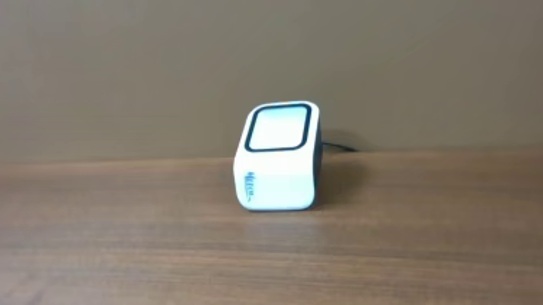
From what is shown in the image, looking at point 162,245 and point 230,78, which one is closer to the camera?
point 162,245

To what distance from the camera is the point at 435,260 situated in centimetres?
39.4

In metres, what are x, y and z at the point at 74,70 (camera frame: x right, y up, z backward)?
(-0.290, 0.121, -0.703)

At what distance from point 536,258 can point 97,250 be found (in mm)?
425

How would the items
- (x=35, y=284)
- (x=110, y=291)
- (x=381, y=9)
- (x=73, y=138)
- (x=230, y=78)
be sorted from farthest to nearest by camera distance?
(x=73, y=138)
(x=230, y=78)
(x=381, y=9)
(x=35, y=284)
(x=110, y=291)

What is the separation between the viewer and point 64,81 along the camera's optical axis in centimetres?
71.7

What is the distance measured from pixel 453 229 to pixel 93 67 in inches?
21.16

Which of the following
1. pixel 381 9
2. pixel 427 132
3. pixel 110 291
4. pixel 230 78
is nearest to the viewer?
pixel 110 291

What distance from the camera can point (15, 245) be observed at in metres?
0.545

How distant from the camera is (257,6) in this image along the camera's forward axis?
0.588 metres

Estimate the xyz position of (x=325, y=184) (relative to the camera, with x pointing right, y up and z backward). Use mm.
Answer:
(64, -38, -560)

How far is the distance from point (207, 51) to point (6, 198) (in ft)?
1.191

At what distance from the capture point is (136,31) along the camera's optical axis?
25.45 inches

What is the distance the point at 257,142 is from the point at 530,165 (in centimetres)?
30.9

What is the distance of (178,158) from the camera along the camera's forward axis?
712mm

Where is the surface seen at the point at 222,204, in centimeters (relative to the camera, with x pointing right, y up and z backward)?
(-5.8, -6.2, -55.5)

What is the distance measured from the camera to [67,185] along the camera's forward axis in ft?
2.259

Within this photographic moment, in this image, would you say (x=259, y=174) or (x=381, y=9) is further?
(x=381, y=9)

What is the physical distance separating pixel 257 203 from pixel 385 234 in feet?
0.484

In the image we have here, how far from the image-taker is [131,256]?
0.483 m

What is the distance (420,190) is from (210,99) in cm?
31.2

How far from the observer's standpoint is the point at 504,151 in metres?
0.563

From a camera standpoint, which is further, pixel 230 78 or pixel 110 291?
pixel 230 78
